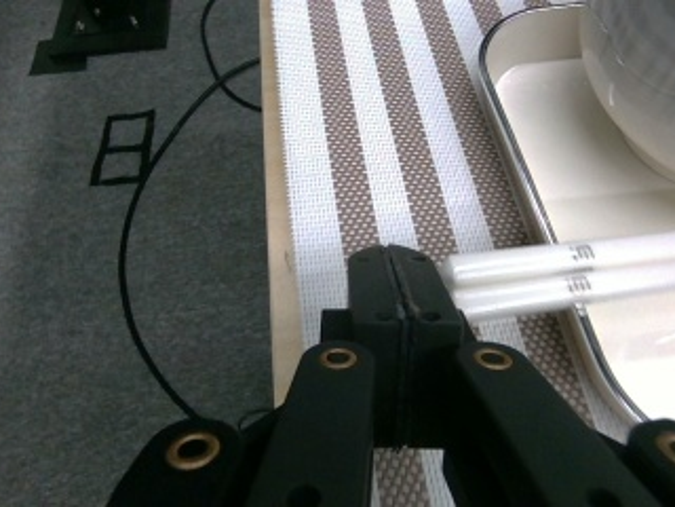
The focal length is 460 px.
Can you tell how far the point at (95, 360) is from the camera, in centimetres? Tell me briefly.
The point at (95, 360) has a depth from the camera of 81.0 cm.
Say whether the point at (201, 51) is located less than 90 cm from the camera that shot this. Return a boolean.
false
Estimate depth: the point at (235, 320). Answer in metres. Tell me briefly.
The point at (235, 320) sits 0.827 m from the camera.
